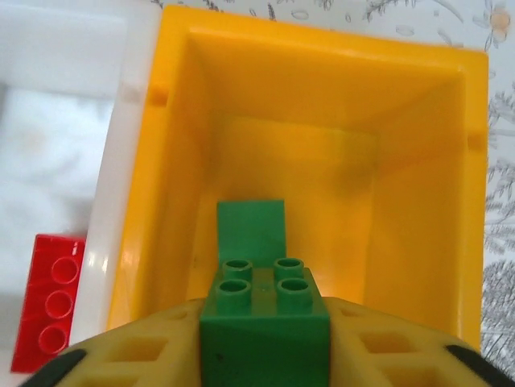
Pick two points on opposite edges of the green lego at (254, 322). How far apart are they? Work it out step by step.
Real size ≈ 3.0 cm
Opposite edges: (200, 322), (328, 322)
Size in the image = 328 - 200 = 128 px
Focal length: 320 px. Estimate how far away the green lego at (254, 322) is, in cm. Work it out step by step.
Depth = focal length × real size / size in the image = 320 × 3.0 / 128 = 7.5 cm
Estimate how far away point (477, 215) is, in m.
0.11
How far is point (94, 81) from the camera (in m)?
0.17
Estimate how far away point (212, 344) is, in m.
0.07
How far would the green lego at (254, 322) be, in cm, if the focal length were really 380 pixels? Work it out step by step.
Depth = focal length × real size / size in the image = 380 × 3.0 / 128 = 8.9 cm
